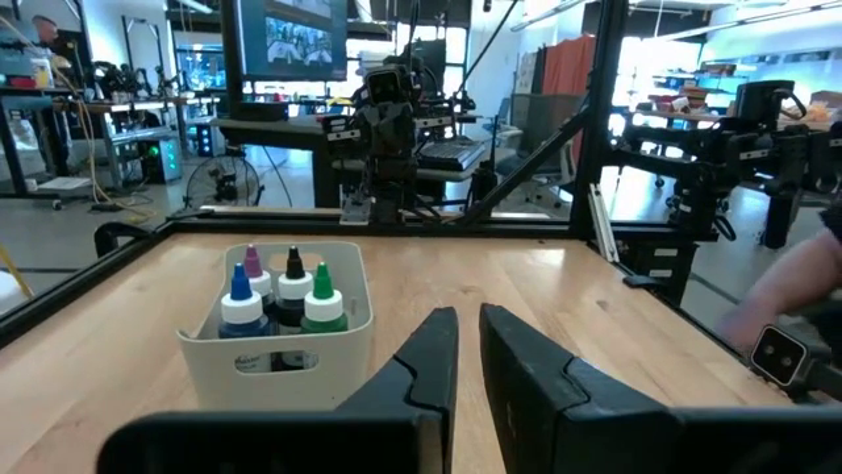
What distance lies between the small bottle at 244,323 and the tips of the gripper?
I'd put it at 0.235 meters.
